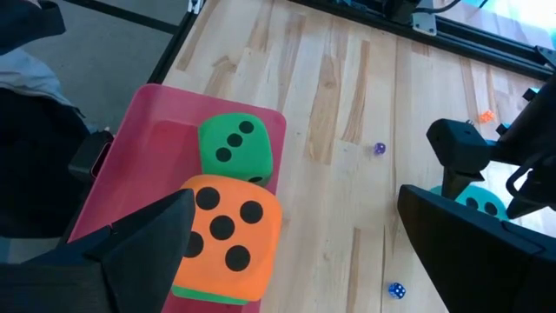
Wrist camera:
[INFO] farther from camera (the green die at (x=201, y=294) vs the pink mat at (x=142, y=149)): the pink mat
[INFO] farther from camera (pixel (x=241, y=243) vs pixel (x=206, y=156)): pixel (x=206, y=156)
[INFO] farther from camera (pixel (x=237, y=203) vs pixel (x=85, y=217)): pixel (x=85, y=217)
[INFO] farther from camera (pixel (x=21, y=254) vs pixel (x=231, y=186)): pixel (x=21, y=254)
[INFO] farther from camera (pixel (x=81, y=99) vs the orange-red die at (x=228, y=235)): pixel (x=81, y=99)
